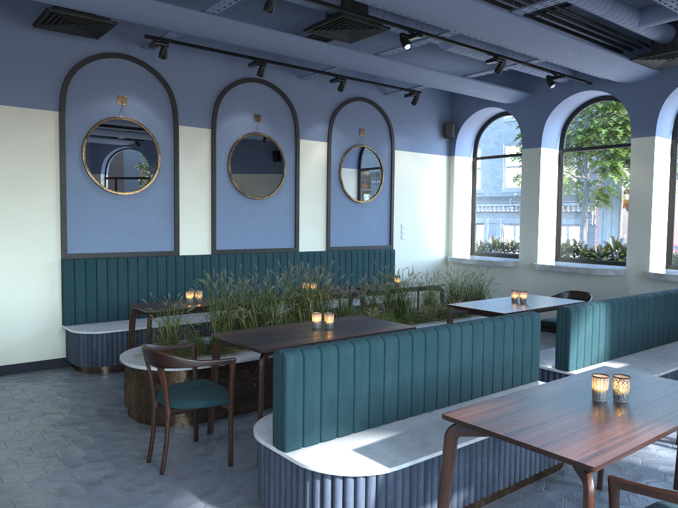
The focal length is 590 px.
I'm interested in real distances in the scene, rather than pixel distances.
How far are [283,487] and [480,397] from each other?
152 centimetres

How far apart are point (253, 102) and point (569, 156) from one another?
15.4ft

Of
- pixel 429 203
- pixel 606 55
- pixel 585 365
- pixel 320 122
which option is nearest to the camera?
pixel 585 365

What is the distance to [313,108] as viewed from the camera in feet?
26.5

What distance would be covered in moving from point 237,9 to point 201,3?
0.39m

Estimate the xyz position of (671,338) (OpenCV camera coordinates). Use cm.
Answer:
(319, 82, 564)

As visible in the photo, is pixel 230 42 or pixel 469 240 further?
pixel 469 240

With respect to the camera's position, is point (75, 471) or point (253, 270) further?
point (253, 270)

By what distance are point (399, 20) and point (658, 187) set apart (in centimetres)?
401

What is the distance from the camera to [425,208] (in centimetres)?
958

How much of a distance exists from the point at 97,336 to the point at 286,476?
370 cm

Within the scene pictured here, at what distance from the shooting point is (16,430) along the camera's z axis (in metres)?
4.39

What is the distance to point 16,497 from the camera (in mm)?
3346

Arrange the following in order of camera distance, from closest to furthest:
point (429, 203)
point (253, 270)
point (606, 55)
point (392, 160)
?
point (606, 55) < point (253, 270) < point (392, 160) < point (429, 203)

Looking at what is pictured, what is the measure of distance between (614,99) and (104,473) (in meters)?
7.78

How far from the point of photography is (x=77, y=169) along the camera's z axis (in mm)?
6216

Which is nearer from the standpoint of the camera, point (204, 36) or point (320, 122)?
point (204, 36)

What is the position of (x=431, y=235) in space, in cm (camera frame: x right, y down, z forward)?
(153, -31, 970)

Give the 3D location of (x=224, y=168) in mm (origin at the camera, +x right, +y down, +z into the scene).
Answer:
(-1418, -1064, 7288)

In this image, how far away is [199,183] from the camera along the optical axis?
709 cm

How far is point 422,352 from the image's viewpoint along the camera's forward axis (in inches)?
136

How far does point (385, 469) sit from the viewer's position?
2718 mm

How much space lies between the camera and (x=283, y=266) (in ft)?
25.7
